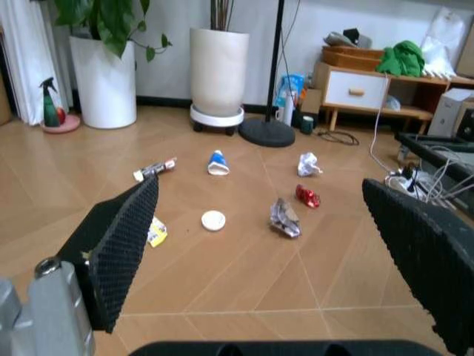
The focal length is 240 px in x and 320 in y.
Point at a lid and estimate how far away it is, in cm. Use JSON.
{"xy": [213, 219], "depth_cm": 95.7}
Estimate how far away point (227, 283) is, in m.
0.749
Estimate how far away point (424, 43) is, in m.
2.103
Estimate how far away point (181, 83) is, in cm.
202.0
